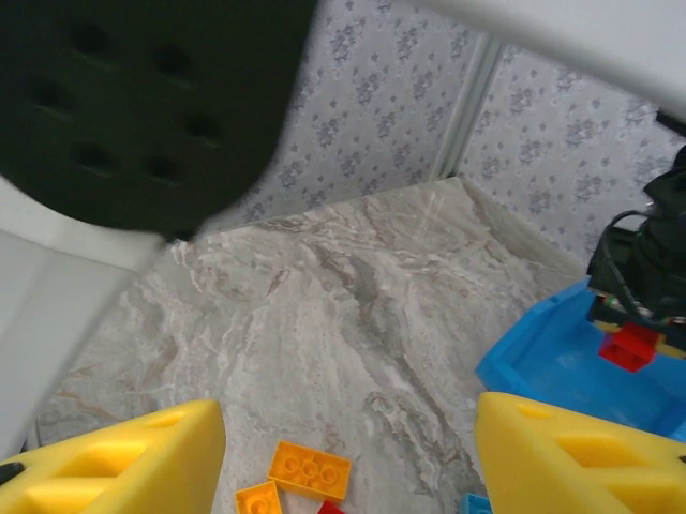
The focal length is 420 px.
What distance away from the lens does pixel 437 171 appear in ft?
2.794

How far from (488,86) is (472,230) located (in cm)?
27.1

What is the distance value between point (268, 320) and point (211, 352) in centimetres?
7.2

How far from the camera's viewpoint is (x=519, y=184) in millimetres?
742

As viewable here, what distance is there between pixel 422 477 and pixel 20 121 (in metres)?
0.391

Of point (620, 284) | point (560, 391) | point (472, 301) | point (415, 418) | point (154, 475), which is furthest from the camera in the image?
point (472, 301)

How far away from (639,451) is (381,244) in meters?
0.549

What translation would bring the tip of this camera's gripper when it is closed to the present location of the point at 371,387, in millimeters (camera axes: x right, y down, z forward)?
(27, 99, 339)

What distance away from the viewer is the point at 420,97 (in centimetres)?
70.3

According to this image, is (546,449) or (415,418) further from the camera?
(415,418)

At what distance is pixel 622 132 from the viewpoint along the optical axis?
0.586m

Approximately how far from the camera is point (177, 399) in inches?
15.23

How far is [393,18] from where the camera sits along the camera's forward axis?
57.4cm

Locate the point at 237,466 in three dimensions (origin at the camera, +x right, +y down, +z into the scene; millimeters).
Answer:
(-91, 178, 353)

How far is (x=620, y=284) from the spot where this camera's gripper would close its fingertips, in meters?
0.285

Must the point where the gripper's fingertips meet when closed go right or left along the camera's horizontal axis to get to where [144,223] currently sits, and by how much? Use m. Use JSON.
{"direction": "left", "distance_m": 0.048}

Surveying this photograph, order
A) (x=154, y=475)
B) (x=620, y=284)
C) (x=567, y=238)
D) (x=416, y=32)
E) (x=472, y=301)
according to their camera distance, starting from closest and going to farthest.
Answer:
(x=154, y=475) < (x=620, y=284) < (x=472, y=301) < (x=416, y=32) < (x=567, y=238)

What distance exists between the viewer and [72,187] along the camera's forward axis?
0.088m

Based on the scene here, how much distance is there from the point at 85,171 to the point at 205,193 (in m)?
0.024

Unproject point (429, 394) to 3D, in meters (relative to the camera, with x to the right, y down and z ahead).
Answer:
(0.089, 0.144, 0.437)

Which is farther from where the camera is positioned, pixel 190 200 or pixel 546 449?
pixel 190 200

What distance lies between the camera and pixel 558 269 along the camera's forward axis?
0.640 m

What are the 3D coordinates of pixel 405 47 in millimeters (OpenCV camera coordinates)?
(91, -312, 617)

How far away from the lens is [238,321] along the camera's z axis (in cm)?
46.5

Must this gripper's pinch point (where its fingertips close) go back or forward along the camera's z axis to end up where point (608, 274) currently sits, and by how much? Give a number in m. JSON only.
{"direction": "forward", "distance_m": 0.213}

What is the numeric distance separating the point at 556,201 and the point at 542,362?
31.9 centimetres
